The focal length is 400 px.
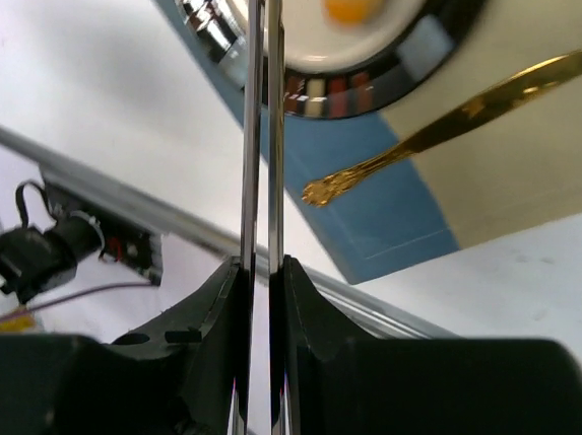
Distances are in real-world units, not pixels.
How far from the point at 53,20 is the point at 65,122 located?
0.124 m

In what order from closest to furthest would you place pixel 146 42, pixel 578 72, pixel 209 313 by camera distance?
pixel 209 313, pixel 578 72, pixel 146 42

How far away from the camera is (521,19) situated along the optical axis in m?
0.222

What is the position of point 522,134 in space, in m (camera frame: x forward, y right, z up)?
(0.251, 0.145, 0.052)

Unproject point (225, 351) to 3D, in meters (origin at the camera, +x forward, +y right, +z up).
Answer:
(0.098, -0.016, -0.033)

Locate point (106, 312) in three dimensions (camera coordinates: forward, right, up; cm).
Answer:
(73.4, -34.8, -18.0)

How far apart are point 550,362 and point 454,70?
255 mm

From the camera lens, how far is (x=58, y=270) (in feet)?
1.598

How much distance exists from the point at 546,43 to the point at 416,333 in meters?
0.262

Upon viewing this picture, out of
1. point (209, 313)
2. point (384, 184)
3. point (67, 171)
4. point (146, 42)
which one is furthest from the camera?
point (67, 171)

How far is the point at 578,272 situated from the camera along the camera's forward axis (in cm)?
28.0

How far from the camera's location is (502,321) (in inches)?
13.01

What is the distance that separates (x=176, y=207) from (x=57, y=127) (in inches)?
7.88

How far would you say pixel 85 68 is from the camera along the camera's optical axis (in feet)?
1.376

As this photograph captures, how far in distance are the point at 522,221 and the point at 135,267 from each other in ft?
1.620

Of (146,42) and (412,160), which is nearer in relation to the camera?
(412,160)

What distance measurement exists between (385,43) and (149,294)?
50.7cm

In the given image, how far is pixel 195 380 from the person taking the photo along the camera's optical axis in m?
0.064

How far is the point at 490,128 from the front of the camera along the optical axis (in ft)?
0.849

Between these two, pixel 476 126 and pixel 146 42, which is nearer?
pixel 476 126

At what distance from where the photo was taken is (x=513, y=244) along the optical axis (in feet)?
0.958

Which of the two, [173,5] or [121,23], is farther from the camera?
[121,23]

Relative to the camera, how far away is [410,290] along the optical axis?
0.359 metres
